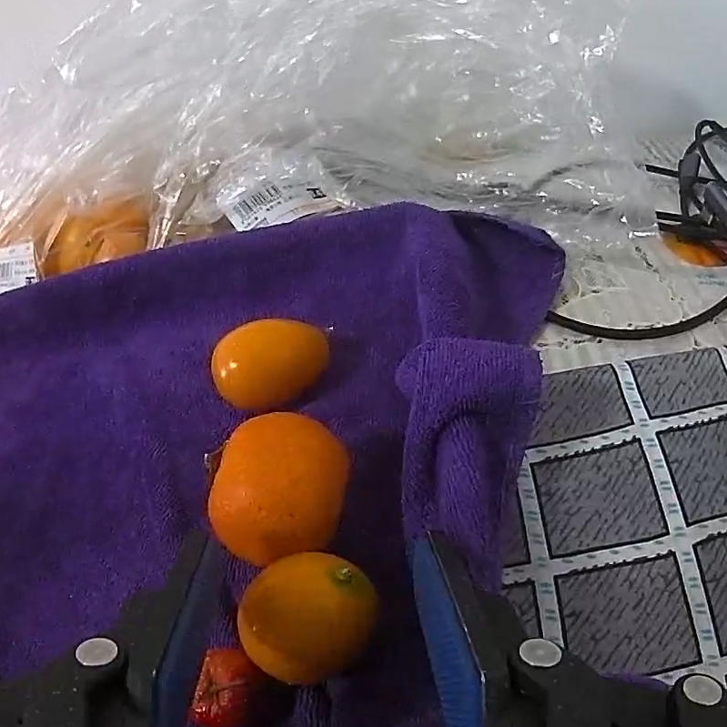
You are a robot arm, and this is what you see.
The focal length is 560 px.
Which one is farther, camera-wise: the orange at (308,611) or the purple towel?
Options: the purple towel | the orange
the purple towel
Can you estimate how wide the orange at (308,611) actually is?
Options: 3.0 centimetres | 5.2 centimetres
3.0 centimetres
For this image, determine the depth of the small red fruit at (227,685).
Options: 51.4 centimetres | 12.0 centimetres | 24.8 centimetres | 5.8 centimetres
12.0 centimetres
